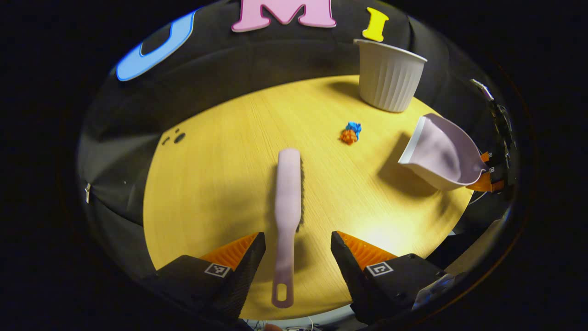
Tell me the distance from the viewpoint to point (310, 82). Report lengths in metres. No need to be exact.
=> ~0.48 metres
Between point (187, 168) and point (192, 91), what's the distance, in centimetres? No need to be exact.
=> ~30 centimetres
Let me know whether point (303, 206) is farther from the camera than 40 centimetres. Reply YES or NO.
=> NO
